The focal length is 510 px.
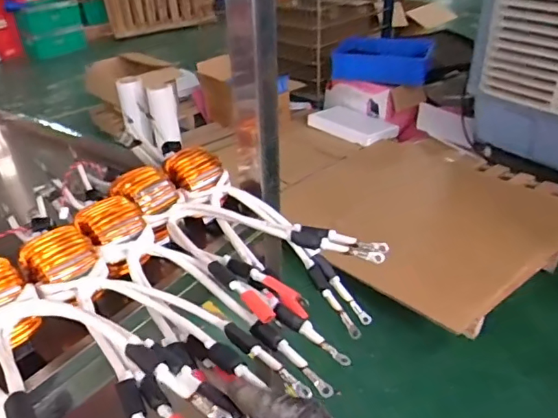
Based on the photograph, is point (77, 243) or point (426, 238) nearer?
point (77, 243)

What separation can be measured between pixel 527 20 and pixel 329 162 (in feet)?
3.300

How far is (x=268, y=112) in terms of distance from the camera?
58.4cm

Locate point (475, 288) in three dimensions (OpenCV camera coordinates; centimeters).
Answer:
(77.7, 32.6, 206.4)

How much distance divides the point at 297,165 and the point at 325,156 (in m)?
0.158

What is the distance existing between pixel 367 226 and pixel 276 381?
2.023m

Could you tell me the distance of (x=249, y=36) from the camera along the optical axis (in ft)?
1.734

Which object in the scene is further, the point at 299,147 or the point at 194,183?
the point at 299,147

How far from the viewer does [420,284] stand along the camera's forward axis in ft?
7.051

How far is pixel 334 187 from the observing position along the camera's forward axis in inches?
95.48

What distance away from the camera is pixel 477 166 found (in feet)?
8.448

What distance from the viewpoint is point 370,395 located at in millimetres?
1556

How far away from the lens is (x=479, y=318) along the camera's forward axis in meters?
1.947

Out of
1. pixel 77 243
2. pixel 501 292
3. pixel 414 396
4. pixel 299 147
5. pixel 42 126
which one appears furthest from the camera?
pixel 299 147

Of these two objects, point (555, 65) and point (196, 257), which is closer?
point (196, 257)

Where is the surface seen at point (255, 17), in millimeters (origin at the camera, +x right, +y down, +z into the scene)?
(-25, -186, 516)

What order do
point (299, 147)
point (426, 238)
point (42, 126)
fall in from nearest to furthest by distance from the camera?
point (42, 126)
point (426, 238)
point (299, 147)

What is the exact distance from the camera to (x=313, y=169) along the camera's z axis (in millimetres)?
2514

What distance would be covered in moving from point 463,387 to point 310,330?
1.323 m

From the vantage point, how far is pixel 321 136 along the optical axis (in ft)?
9.348

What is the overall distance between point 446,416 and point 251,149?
1232mm

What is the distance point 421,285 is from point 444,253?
18.1cm

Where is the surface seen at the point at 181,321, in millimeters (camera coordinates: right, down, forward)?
(-87, 102, 440)
